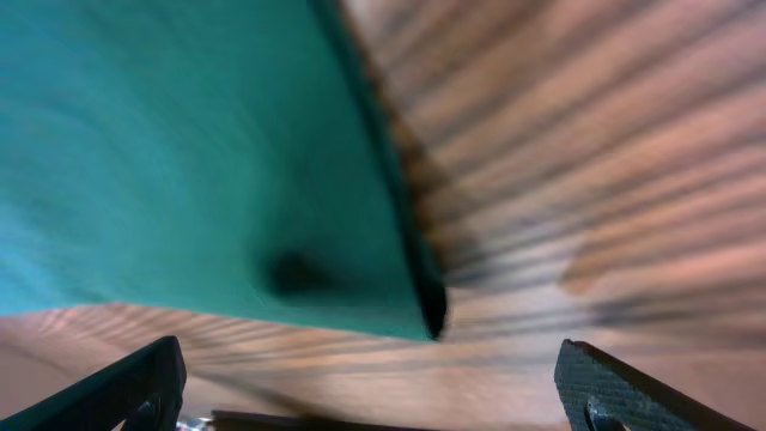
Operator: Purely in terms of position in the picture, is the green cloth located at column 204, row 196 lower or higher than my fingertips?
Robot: The green cloth located at column 204, row 196 is higher in the picture.
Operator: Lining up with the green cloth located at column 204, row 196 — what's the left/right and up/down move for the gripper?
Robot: The gripper is lined up with the green cloth once it moves 47 millimetres left and 32 millimetres up.
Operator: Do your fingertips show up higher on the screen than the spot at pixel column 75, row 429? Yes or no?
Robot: Yes.
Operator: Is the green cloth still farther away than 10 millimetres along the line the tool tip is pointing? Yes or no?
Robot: yes
